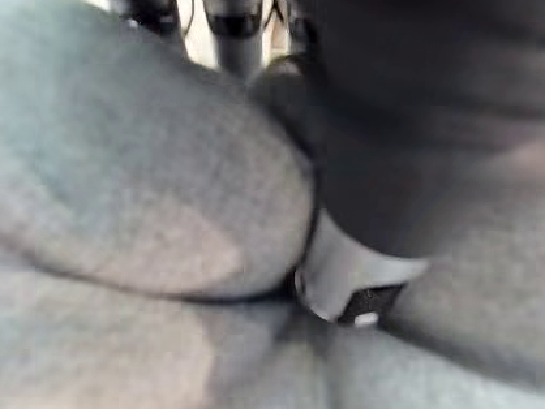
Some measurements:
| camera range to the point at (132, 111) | 0.08 metres |
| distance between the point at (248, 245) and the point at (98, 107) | 0.04 metres |
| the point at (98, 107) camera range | 0.08 metres |
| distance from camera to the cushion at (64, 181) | 0.08 metres |
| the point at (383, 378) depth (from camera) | 0.09 metres |
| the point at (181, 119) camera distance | 0.08 metres |
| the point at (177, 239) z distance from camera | 0.08 metres |
